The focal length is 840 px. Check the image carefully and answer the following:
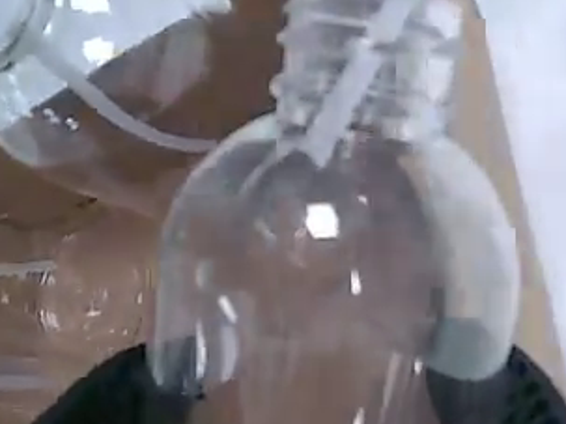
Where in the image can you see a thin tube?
(350, 84)

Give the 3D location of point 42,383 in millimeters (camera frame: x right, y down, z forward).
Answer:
(-71, 51, 251)

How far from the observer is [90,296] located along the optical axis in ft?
0.822

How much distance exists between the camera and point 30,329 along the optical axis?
25.8 centimetres

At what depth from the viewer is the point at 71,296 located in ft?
0.836

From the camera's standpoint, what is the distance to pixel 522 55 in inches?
7.92

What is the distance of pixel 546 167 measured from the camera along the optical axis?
19.0cm

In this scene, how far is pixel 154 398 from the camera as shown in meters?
0.119

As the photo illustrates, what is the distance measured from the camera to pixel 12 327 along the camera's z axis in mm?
253

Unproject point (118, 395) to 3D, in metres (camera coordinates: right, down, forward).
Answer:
(-0.023, 0.026, 0.119)

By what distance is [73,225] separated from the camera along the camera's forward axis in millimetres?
260

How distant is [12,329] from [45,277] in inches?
0.75
